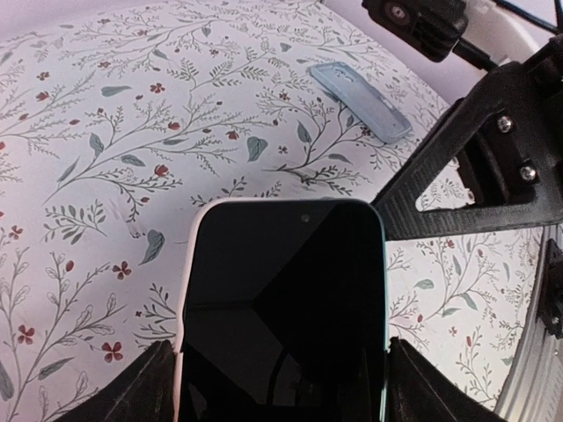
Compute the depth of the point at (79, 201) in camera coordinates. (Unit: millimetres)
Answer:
191 millimetres
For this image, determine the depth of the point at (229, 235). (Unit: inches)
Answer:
3.7 inches
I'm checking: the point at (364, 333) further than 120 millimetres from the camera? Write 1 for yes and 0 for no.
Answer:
0
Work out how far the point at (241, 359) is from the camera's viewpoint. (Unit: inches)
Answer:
3.3 inches
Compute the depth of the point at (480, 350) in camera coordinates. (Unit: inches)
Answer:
9.1 inches
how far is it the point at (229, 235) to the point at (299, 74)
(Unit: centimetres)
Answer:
33.5 centimetres
